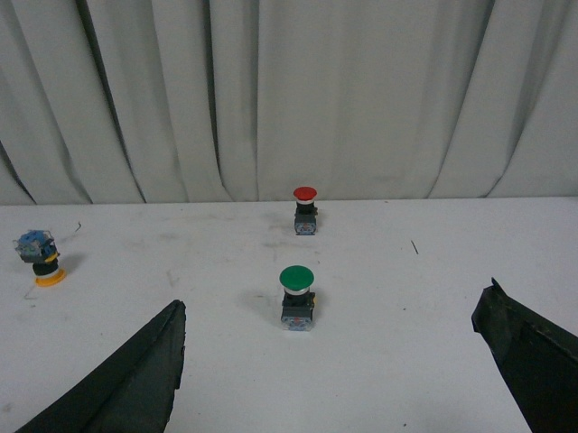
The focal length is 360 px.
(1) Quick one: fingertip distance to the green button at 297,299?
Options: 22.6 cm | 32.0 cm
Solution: 32.0 cm
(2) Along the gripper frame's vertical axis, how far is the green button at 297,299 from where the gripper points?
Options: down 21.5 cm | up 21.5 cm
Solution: down 21.5 cm
